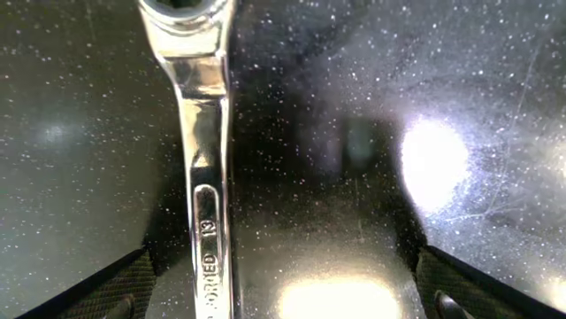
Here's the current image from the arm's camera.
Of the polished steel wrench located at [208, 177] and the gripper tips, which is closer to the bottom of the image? the gripper tips
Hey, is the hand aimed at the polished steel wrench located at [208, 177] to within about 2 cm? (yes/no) no
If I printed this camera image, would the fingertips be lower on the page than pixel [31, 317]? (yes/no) no
